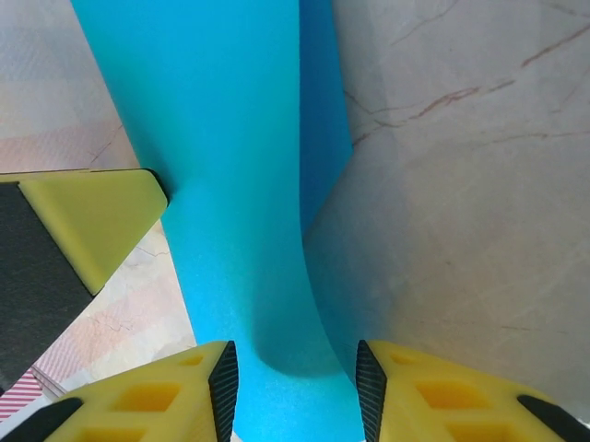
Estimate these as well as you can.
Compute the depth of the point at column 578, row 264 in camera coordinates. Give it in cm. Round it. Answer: 6 cm
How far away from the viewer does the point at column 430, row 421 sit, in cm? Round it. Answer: 6 cm
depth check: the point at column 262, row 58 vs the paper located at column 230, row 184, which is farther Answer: The paper located at column 230, row 184
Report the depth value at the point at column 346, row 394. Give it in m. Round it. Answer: 0.11 m
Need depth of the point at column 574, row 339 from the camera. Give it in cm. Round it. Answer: 7 cm
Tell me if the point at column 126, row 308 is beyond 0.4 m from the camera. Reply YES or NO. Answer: NO
